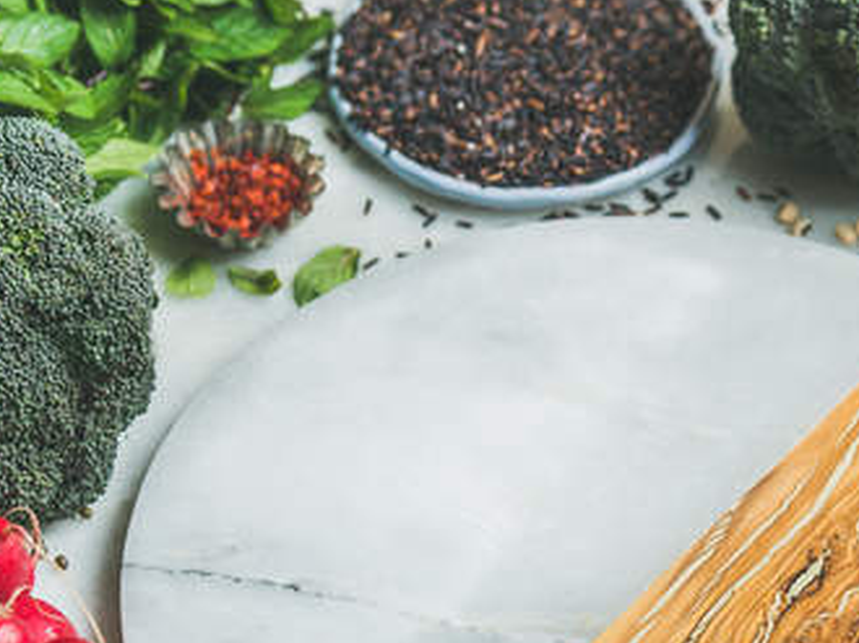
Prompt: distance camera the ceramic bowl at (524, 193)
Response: 110.9 centimetres.

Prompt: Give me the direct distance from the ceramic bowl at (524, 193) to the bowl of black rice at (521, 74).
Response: 5.9 centimetres.

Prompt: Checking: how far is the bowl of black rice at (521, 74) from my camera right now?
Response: 113.3 centimetres.

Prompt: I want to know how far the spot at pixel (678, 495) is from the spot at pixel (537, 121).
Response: 20.6 centimetres.

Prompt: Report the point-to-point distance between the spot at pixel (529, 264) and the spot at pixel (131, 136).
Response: 18.4 centimetres.

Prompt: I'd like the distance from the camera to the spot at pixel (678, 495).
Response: 101.3 centimetres.

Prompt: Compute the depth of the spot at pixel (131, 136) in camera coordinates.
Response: 112.0 centimetres.

